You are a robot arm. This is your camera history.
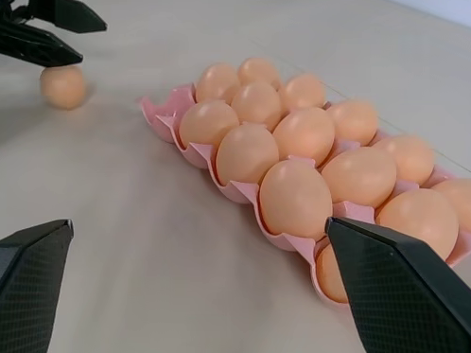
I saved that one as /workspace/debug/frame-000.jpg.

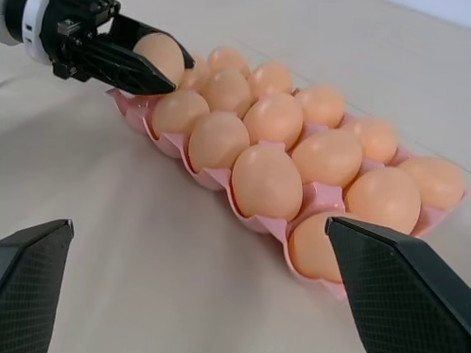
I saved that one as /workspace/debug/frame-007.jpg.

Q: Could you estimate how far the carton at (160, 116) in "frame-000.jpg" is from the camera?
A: 29.1 centimeters.
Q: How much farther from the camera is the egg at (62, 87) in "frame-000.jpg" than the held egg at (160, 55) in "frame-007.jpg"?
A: 6.5 centimeters.
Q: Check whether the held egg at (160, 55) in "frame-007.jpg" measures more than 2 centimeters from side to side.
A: Yes.
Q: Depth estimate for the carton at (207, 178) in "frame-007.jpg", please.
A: 24.1 centimeters.
